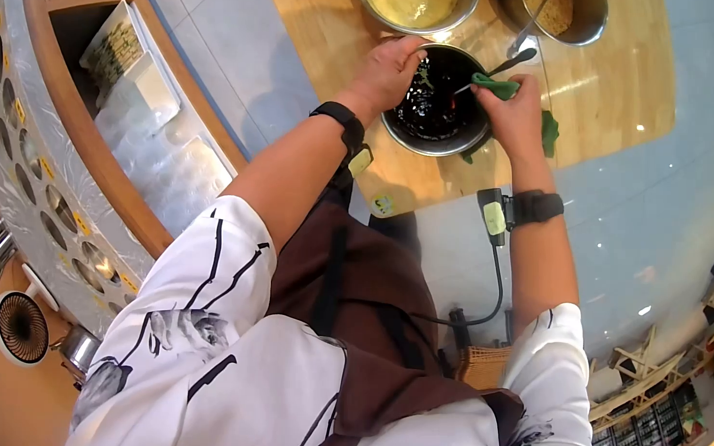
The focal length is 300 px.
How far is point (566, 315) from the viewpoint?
0.795 feet

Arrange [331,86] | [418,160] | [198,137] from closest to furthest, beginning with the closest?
[331,86], [418,160], [198,137]

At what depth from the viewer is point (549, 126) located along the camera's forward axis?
41.4 cm

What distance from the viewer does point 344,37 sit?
0.402 m

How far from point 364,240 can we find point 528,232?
1.238 ft

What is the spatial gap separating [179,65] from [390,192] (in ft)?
3.014

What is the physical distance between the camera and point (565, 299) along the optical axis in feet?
0.840

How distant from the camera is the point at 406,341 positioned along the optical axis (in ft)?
1.207

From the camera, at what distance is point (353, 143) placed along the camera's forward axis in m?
0.326

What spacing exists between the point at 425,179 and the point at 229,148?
2.444 ft

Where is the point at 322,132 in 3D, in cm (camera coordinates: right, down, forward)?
(-3.6, -9.4, 29.8)

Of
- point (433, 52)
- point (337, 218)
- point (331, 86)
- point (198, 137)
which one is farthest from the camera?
point (198, 137)

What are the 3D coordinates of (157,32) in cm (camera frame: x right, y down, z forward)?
(-75.3, -68.7, 74.5)

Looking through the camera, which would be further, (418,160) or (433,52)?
(418,160)

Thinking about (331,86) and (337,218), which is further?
(337,218)

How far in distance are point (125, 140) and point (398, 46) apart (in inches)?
38.49

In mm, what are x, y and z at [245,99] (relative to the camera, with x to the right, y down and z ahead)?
(-422, -455, 992)

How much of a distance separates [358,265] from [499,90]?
13.99 inches

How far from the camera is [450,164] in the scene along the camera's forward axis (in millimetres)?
516

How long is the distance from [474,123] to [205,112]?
0.907m

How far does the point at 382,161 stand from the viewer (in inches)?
20.60

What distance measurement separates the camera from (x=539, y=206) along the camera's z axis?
0.908ft
